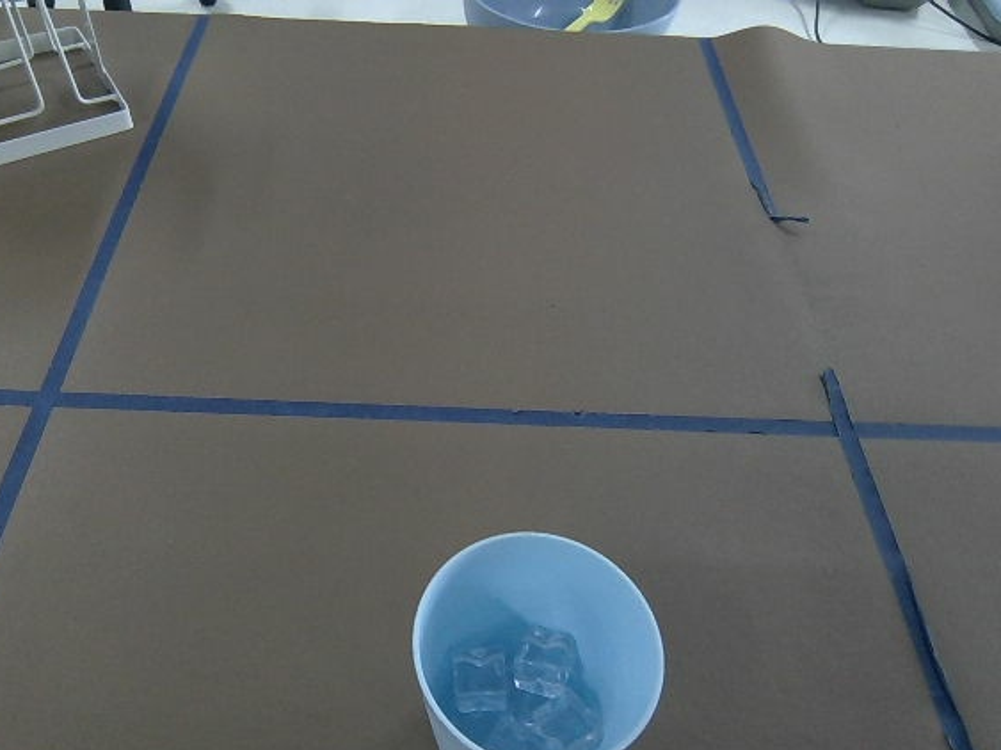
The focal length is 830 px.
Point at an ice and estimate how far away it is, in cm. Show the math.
Position in the image: (544, 665)
Opposite edges: (537, 694), (554, 631)
Span in pixels = √((554 − 537)² + (694 − 631)²) = 65 px
Physical span ≈ 2.4 cm
Distance = focal length × physical span / span in pixels = 830 × 2.4 / 65 = 30.6 cm
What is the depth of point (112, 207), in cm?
50.8
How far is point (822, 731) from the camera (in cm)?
32.4
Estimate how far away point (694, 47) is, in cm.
64.8
